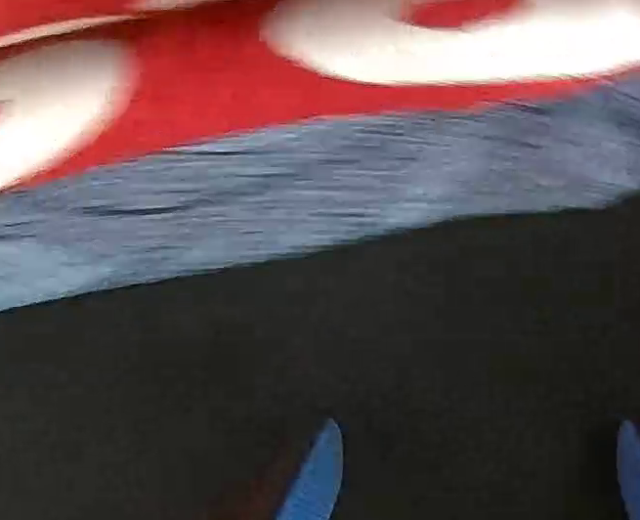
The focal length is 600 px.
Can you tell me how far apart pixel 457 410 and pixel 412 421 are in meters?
0.013

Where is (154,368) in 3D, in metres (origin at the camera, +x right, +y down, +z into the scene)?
(-0.050, 0.031, 0.170)

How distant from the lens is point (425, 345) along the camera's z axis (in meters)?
0.165

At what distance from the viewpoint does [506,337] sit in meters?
0.163

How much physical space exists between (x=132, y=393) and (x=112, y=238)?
4.5cm

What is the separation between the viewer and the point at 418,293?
0.565ft

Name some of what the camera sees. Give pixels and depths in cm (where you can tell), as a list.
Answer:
- blue patterned band (299, 200)
- pants (573, 347): 15.8 cm

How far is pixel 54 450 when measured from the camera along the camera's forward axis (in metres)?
0.161

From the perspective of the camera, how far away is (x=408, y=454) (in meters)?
0.152

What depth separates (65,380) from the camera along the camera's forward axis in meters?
0.172

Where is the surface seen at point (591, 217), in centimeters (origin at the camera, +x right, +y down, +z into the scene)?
(8.5, -1.4, 17.3)

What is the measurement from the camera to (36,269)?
0.173 metres

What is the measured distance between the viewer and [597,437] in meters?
0.145

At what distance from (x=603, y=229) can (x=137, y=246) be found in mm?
143

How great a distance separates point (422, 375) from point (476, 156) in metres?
0.067
